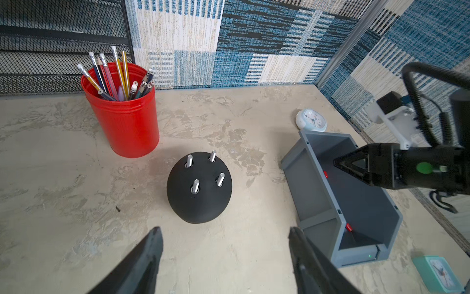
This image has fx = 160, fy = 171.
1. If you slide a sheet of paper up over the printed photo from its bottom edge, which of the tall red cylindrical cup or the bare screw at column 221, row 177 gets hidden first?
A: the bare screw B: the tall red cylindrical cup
A
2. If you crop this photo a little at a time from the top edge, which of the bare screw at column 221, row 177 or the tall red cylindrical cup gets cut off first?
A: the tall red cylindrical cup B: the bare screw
A
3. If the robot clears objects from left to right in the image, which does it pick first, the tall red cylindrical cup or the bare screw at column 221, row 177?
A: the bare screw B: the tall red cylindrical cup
B
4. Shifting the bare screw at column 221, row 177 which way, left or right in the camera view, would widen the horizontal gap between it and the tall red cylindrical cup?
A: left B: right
B
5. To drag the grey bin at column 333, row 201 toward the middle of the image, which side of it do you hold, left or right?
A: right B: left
B
